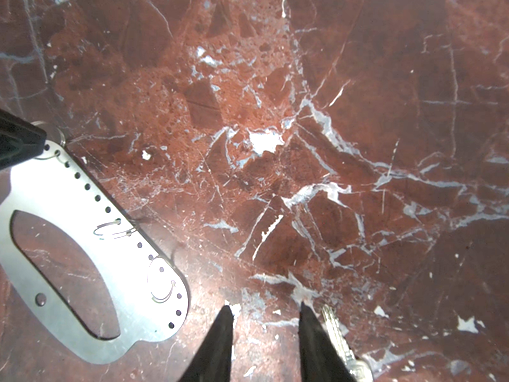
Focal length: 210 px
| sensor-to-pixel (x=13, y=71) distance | 15.7cm |
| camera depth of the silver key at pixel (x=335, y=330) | 12.7cm |
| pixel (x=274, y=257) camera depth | 13.3cm |
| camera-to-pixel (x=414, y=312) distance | 12.3cm |
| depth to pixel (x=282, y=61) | 13.9cm |
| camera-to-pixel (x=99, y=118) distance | 14.9cm |
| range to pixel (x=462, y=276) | 12.2cm |
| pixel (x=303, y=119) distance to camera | 13.6cm |
